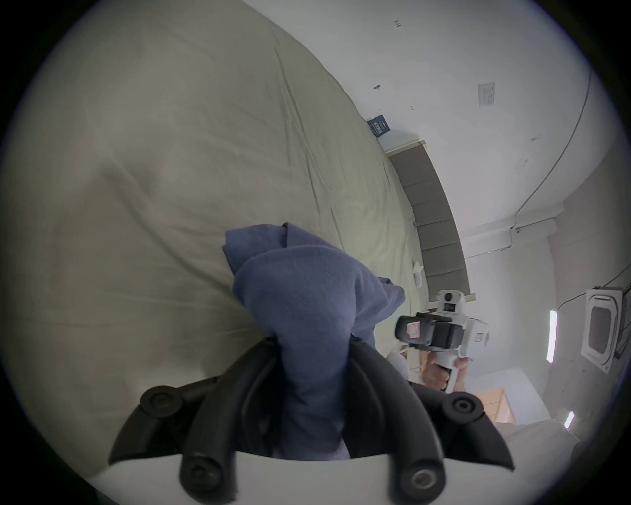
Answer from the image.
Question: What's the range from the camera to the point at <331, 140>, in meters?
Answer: ~0.317 m

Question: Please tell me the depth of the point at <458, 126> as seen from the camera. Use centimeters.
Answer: ~94.1 cm

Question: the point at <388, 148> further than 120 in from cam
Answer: nope

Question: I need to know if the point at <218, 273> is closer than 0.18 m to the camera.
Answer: yep

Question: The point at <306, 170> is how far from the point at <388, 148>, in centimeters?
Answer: ~143.7 cm

